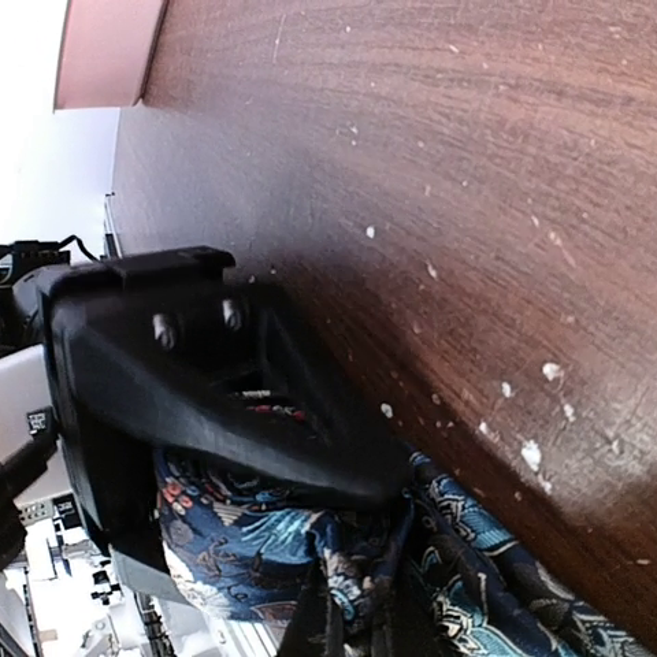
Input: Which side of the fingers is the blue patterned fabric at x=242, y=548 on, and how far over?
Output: 2.6 cm to the left
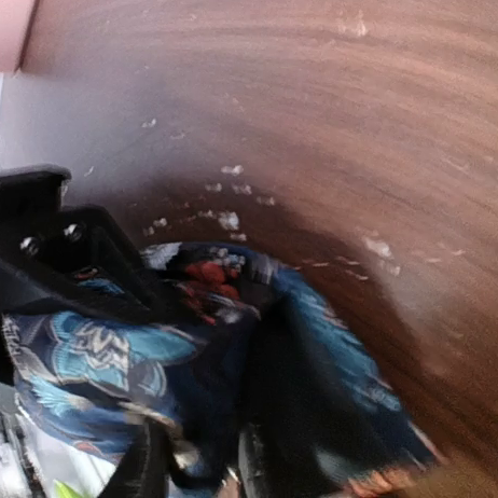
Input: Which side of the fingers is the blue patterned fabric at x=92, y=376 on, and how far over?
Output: 2.7 cm to the left
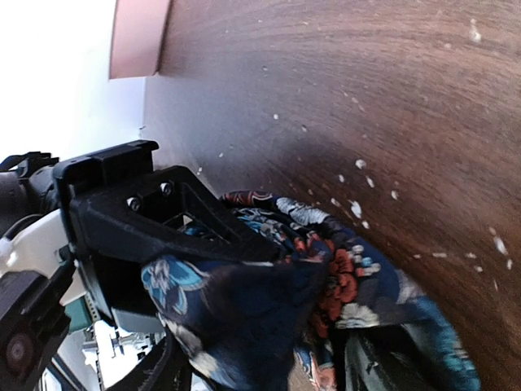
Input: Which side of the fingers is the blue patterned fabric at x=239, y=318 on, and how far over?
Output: 0.8 cm to the left
